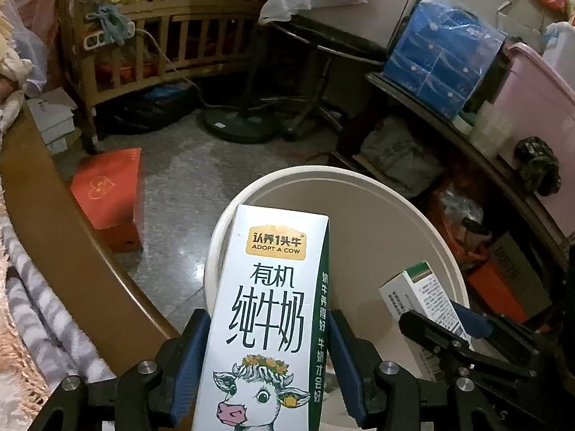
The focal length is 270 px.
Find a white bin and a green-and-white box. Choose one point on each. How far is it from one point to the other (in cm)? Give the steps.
White bin: pixel (379, 235), depth ≈ 32.1 cm
Green-and-white box: pixel (260, 390), depth ≈ 9.2 cm
Difference in the image plane ≈ 16.1 cm
Depth difference = 32.1 - 9.2 = 22.9 cm
Straight-line distance = sqrt(difference in the image plane^2 + depth difference^2) = sqrt(16.1^2 + 22.9^2) = 28.0 cm
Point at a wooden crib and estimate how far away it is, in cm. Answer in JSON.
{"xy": [204, 26], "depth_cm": 73.6}
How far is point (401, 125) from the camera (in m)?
0.77
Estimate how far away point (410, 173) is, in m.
0.78
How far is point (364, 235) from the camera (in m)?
0.33
